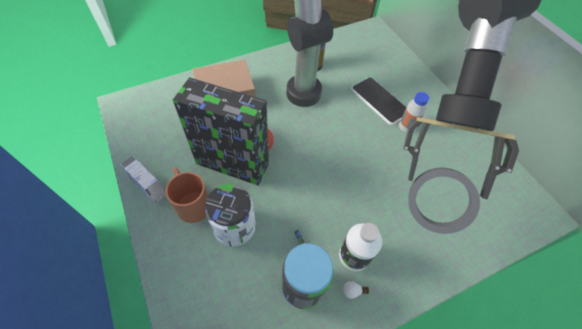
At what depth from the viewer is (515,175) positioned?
31.53 inches

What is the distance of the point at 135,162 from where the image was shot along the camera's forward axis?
2.301ft

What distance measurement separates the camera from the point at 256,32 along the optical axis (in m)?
1.994

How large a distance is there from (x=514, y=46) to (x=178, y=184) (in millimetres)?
749

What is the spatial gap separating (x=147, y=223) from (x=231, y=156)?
0.726 feet

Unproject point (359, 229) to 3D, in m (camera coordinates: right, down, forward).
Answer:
(0.116, 0.112, 0.596)

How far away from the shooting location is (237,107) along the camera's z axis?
1.959 feet

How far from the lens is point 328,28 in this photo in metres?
0.719

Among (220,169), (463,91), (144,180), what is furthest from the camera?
(220,169)

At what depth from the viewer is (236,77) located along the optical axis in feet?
2.757

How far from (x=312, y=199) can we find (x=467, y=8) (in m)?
0.441

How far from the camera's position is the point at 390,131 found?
853 mm

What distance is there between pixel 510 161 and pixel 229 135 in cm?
44.5

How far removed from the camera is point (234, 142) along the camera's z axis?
644mm

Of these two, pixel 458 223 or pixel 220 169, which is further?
pixel 220 169

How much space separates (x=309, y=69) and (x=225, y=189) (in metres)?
0.356

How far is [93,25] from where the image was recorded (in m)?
1.979

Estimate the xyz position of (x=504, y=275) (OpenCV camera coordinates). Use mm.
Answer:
(794, 415, 1307)

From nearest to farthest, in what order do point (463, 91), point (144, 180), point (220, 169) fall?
point (463, 91)
point (144, 180)
point (220, 169)

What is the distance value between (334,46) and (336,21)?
977 millimetres

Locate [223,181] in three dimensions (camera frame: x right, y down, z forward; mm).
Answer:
(-150, 38, 763)
